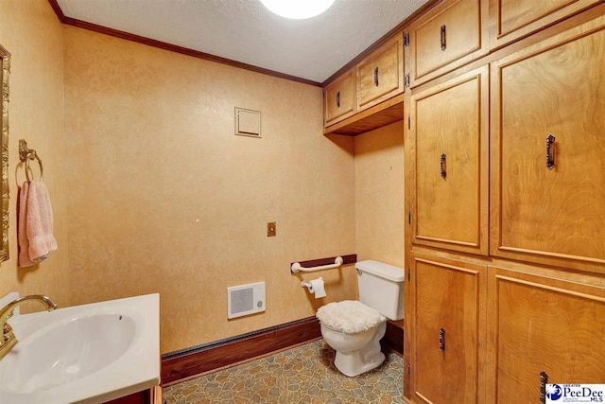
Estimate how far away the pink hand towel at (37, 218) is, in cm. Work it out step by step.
Opposite edges: (32, 180), (35, 264)
Physical size ≈ 36.4 cm
Size in pixels = sqrt((35 - 32)^2 + (264 - 180)^2) = 84 px
Focal length ≈ 260 px
Depth = focal length * physical size / size in pixels = 260 * 36.4 / 84 = 112.7 cm
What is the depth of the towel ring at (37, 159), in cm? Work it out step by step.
Opposite edges: (27, 153), (44, 179)
Physical size ≈ 14.1 cm
Size in pixels = sqrt((44 - 27)^2 + (179 - 153)^2) = 31 px
Depth = focal length * physical size / size in pixels = 260 * 14.1 / 31 = 118.3 cm
